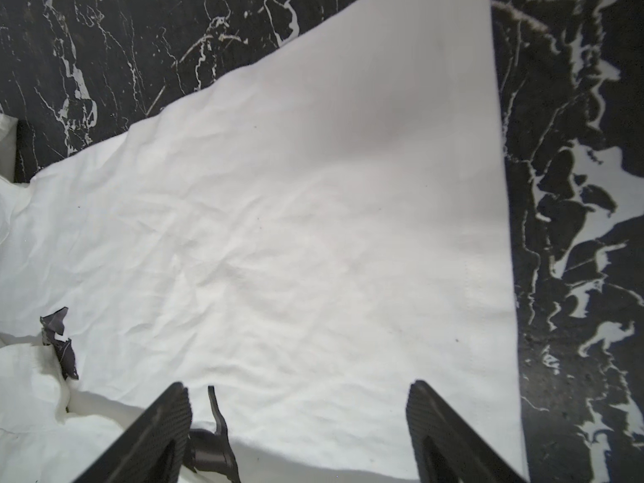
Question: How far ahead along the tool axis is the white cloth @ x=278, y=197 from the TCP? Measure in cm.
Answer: about 11.1cm

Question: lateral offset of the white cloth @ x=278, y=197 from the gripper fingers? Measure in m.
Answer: left: 0.015m

